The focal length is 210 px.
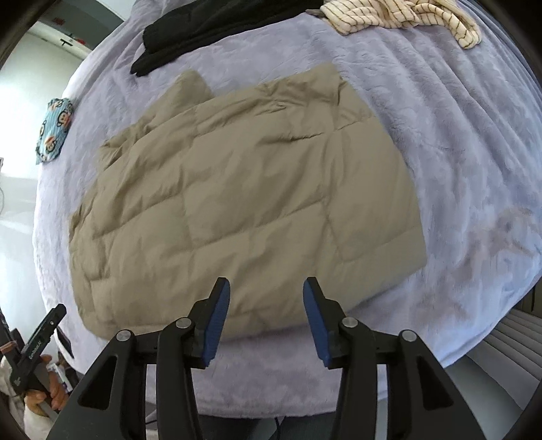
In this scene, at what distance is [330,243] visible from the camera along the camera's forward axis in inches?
6.07

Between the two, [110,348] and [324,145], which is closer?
[110,348]

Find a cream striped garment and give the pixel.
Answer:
(402, 13)

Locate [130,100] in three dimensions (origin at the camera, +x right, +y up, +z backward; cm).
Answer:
(-30.9, 29.6, -32.7)

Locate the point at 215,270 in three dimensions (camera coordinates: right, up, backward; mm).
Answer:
(-43, -34, -168)

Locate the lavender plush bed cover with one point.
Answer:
[457,141]

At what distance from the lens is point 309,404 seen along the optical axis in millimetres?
177

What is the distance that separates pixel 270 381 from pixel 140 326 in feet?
0.55

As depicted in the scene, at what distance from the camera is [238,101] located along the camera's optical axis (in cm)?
18.4

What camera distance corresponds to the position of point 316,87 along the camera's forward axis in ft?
0.56

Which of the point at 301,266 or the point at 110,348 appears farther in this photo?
the point at 301,266

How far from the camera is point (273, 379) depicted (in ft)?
0.64

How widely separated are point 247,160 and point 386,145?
0.12 meters

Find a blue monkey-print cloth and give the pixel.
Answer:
(54, 129)

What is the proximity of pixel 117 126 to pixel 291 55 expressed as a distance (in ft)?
1.26

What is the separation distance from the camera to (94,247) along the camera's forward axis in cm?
22.3

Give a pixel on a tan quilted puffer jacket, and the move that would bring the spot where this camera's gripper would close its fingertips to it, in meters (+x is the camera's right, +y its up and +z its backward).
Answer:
(243, 190), offset (-0.020, 0.069, -0.037)

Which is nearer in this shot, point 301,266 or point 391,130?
point 301,266

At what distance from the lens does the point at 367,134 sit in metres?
0.16

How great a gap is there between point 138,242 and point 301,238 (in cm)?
16.5

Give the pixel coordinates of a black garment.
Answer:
(209, 26)

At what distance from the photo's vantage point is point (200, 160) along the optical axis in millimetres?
177
